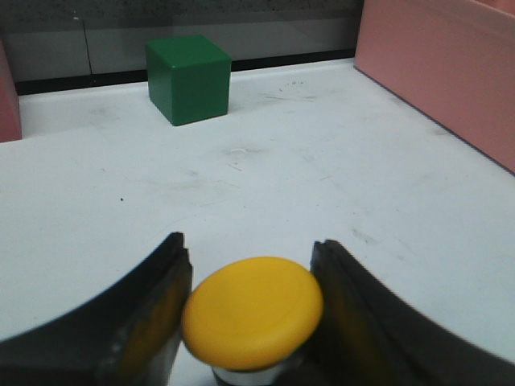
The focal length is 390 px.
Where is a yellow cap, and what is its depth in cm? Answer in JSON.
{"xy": [251, 314], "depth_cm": 9.7}
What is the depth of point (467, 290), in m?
0.212
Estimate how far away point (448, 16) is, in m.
0.311
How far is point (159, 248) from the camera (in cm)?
10.7
